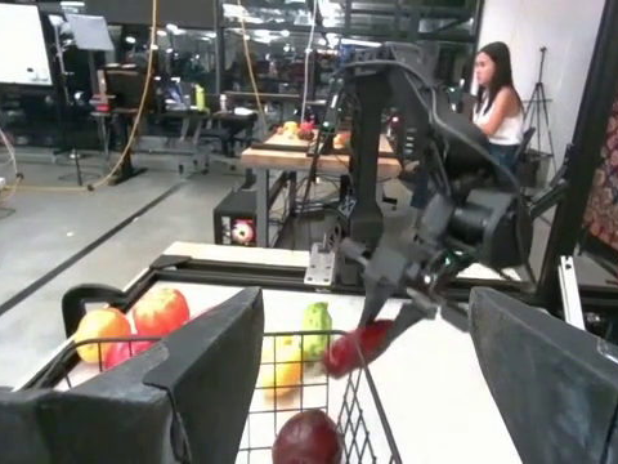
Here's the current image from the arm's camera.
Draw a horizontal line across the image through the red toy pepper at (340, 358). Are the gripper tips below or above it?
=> above
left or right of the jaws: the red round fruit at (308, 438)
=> left
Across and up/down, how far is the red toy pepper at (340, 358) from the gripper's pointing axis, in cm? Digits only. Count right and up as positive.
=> (0.2, -24.7)
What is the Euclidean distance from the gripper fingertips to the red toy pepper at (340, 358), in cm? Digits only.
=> 40.1
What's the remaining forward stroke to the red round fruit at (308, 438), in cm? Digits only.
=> 19.6
